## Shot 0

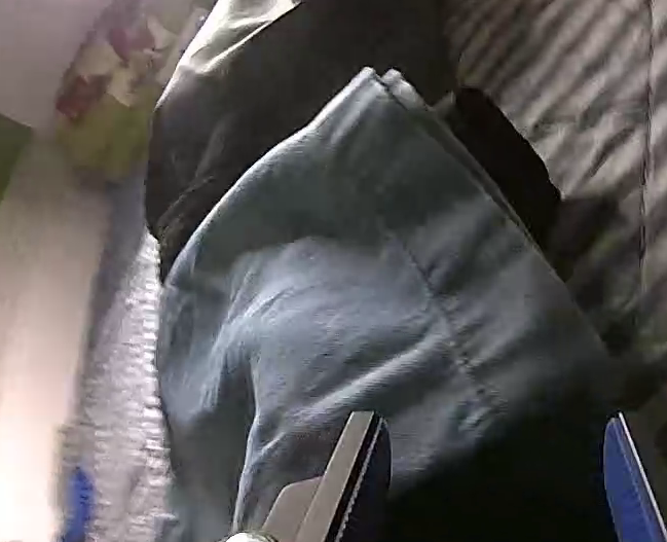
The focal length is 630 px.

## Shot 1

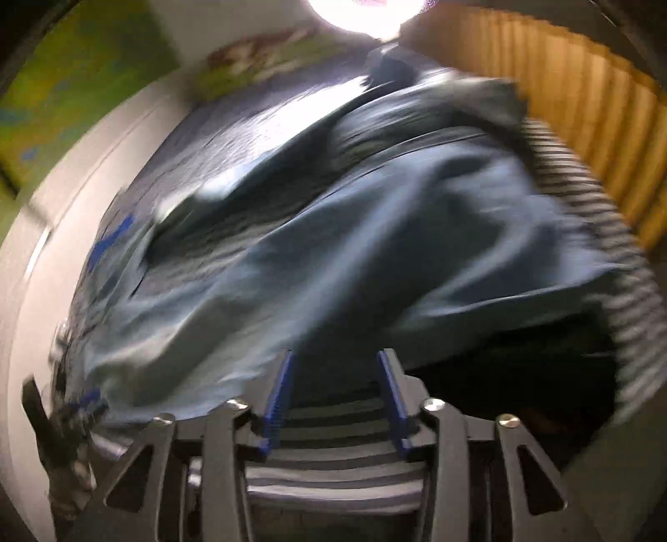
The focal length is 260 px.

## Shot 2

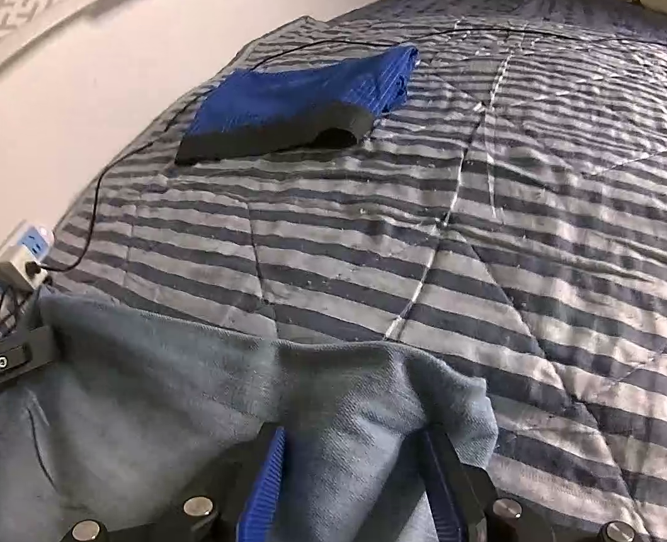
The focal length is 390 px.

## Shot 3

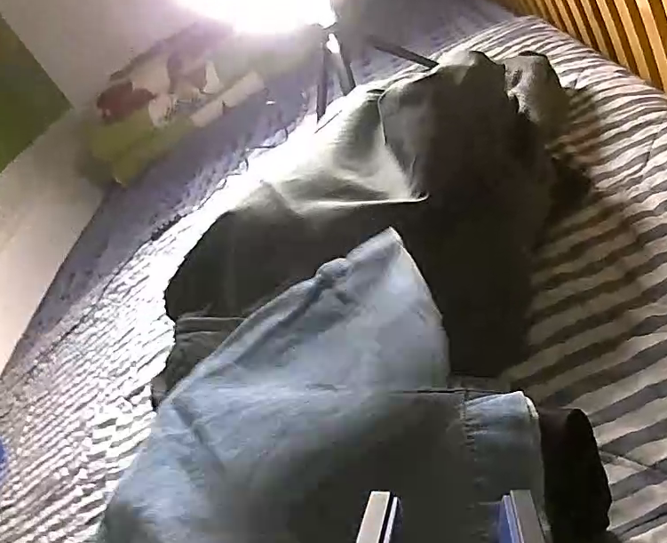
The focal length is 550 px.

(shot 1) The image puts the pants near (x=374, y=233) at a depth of 19 cm.
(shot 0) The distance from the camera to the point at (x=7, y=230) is 180 cm.
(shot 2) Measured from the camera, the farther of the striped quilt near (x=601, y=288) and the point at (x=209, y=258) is the point at (x=209, y=258).
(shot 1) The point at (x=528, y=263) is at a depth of 14 cm.
